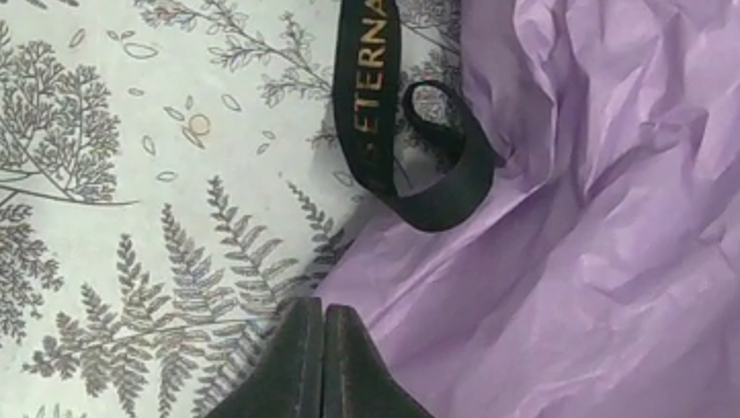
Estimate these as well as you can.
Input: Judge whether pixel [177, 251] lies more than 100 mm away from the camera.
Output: yes
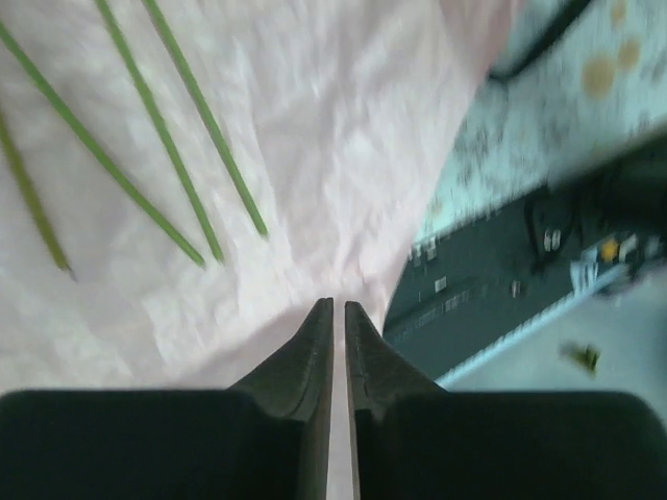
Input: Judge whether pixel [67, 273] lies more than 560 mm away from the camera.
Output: no
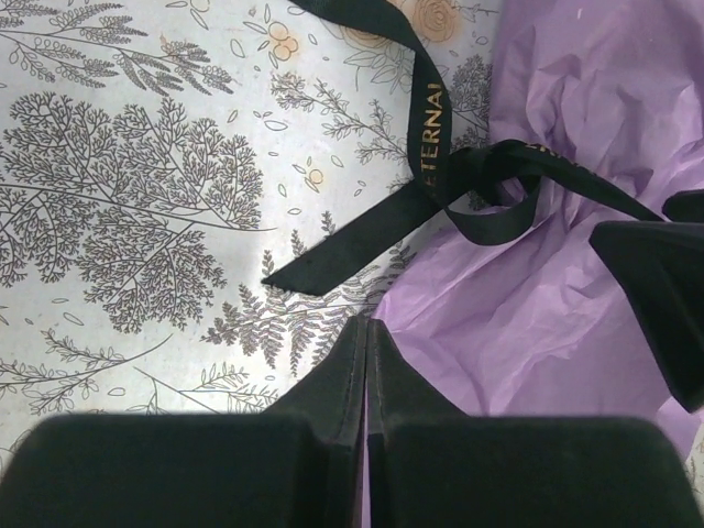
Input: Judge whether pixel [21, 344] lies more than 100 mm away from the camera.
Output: yes
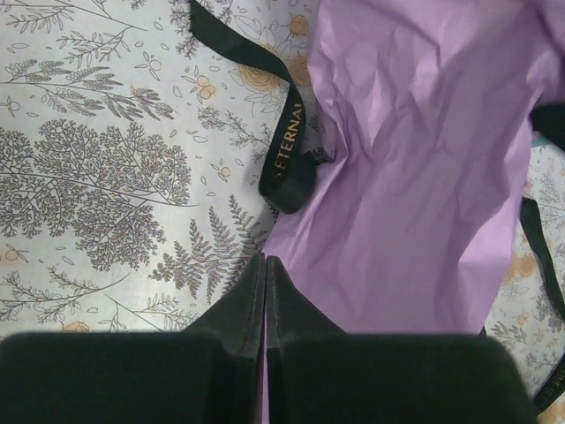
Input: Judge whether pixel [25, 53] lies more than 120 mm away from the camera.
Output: yes
